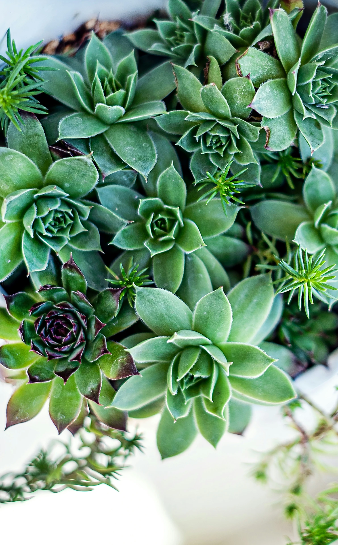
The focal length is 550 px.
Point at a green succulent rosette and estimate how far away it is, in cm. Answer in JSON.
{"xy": [201, 363], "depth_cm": 22.8}
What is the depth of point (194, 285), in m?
0.24
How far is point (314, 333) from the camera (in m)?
0.28
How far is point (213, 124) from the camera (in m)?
0.22
